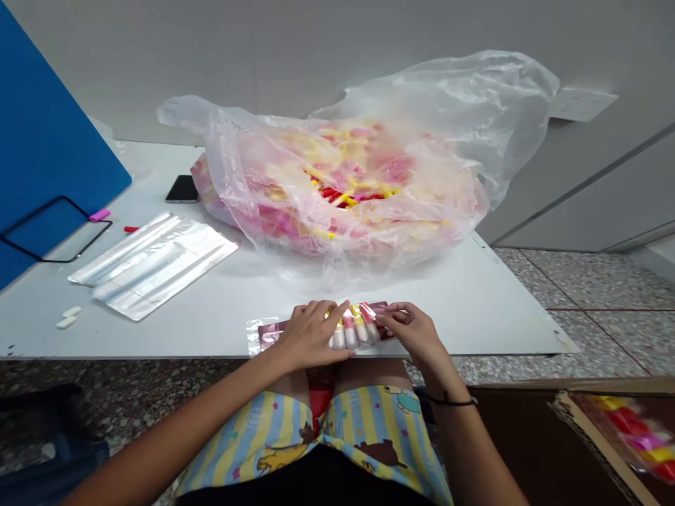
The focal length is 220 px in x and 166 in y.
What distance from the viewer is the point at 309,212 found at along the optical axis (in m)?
0.38

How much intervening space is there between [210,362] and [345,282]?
2.707 feet

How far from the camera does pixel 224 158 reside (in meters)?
0.32

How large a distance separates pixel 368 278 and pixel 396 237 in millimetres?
109

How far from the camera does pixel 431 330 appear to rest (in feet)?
1.05

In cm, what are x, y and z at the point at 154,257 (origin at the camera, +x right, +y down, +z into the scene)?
(-32.9, 1.2, 35.7)

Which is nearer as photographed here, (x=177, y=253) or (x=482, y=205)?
(x=177, y=253)

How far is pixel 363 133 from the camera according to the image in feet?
2.02

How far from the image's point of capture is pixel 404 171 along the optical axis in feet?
1.43

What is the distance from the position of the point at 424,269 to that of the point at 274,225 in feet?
1.01

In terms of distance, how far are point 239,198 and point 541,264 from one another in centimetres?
233.5

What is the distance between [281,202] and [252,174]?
0.07 metres

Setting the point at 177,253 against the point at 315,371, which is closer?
the point at 177,253

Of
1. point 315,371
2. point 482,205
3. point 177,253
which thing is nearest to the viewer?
point 177,253

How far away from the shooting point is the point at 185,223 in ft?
1.46

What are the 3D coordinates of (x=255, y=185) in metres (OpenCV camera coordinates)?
(-0.135, -0.147, 0.348)

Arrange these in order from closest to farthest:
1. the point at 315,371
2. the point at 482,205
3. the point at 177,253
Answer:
the point at 177,253 → the point at 482,205 → the point at 315,371

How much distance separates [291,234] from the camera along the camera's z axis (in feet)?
1.35

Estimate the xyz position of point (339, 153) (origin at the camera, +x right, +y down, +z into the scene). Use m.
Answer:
(0.003, -0.329, 0.557)

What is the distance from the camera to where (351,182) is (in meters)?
0.49

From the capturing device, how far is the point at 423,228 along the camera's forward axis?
43.2cm

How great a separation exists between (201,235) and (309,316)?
1.012ft
